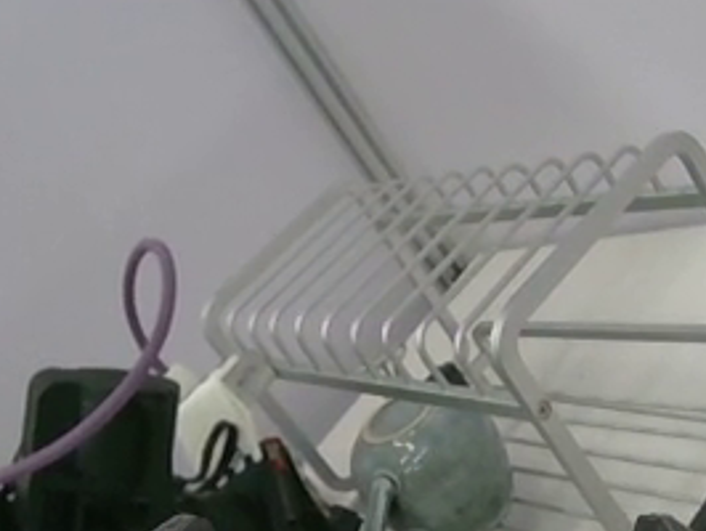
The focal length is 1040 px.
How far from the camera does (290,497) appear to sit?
1.847ft

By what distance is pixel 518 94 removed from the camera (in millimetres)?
940

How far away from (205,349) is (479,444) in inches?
16.28

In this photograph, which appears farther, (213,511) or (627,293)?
(627,293)

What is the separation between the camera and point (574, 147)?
936 millimetres

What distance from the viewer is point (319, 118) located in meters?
1.087

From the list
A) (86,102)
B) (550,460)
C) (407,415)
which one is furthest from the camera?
(86,102)

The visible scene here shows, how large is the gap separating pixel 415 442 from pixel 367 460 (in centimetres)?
3.4

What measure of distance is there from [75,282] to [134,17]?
247mm

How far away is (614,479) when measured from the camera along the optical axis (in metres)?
0.679

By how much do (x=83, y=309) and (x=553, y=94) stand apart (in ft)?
1.464

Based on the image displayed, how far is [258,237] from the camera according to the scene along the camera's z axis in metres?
1.030

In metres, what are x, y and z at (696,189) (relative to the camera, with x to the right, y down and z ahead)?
(0.164, -0.036, 0.490)

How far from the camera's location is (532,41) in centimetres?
89.2

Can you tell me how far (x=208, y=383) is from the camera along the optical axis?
0.592 metres

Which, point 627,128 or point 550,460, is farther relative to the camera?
point 627,128

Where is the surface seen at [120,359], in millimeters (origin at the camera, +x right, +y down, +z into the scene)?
(-203, 85, 935)

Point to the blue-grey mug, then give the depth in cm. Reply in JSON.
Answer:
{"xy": [441, 473], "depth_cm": 61.5}
